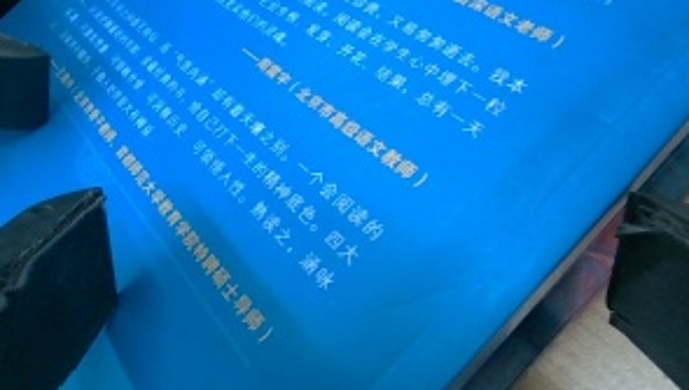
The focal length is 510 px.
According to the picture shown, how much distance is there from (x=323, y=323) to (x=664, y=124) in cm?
6.1

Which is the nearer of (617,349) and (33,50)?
(33,50)

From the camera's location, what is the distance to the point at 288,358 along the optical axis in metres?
0.068

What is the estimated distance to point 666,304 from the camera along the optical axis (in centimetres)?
7.6

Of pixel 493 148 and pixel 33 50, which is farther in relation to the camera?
pixel 33 50

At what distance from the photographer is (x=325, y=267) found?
0.078 meters

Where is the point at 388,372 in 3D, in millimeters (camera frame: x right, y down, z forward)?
(5, 22, 65)

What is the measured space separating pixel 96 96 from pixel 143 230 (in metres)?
0.052

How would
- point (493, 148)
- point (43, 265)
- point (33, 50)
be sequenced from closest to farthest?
1. point (43, 265)
2. point (493, 148)
3. point (33, 50)

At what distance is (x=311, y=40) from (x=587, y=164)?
0.195 feet

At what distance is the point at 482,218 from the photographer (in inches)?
3.24

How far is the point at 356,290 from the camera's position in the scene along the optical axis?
7.3 cm

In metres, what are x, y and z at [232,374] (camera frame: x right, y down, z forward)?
(-0.015, 0.024, 0.069)

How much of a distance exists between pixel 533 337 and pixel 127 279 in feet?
0.338

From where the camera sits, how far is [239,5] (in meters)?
0.117

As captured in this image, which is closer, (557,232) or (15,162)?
(557,232)

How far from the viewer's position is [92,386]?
0.075 m

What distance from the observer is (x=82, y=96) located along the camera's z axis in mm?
121

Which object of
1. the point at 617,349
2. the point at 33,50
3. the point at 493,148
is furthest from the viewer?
the point at 617,349

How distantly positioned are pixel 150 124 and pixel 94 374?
0.175ft

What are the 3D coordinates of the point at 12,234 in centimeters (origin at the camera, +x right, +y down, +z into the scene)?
(-4.3, 0.5, 6.4)

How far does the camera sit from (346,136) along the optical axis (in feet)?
0.311
